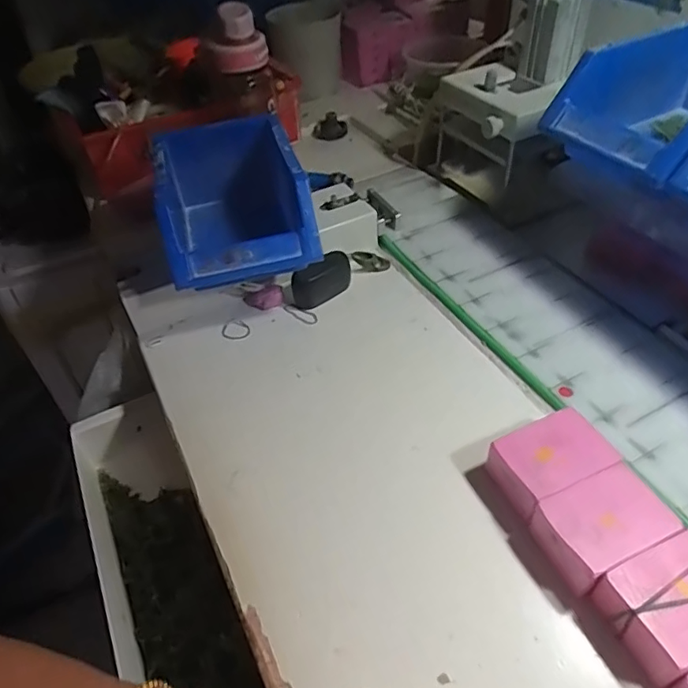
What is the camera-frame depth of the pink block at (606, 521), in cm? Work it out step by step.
Edge pixels: (548, 557), (650, 489)
Actual span across the line of sight ≈ 7.4 cm
Apparent span = sqrt((650 - 548)^2 + (557 - 489)^2) = 123 px
Focal length ≈ 550 px
Depth = focal length * actual span / apparent span = 550 * 7.4 / 123 = 33.1 cm
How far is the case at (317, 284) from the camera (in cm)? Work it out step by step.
Edge pixels: (292, 297), (350, 264)
Actual span across the line of sight ≈ 6.2 cm
Apparent span = sqrt((350 - 292)^2 + (297 - 264)^2) = 67 px
Depth = focal length * actual span / apparent span = 550 * 6.2 / 67 = 50.9 cm
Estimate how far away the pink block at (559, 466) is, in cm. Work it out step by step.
Edge pixels: (501, 488), (594, 428)
Actual span across the line of sight ≈ 7.4 cm
Apparent span = sqrt((594 - 501)^2 + (488 - 428)^2) = 111 px
Depth = focal length * actual span / apparent span = 550 * 7.4 / 111 = 36.7 cm
